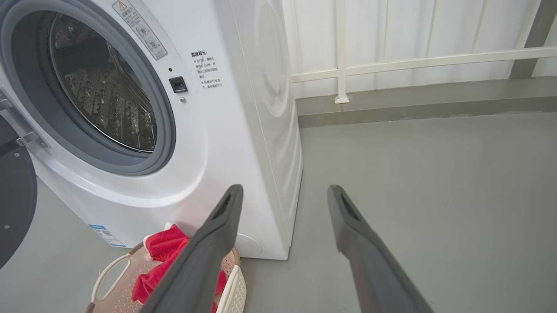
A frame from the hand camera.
- depth difference (the white railing at pixel <392, 64> farther than the spot at <266, 158>): 67 centimeters
- the spot at <188, 162> camera distance: 42 centimeters
- the spot at <468, 110> distance from lens: 96 centimeters
- the spot at <504, 174> camera distance: 63 centimeters
- the white railing at pixel <392, 64>–the spot at <504, 174> distance: 70 centimeters
- more remote of the spot at <304, 163> and the spot at <47, 58>: the spot at <304, 163>
- lens-to-spot at <235, 290> distance: 41 centimeters
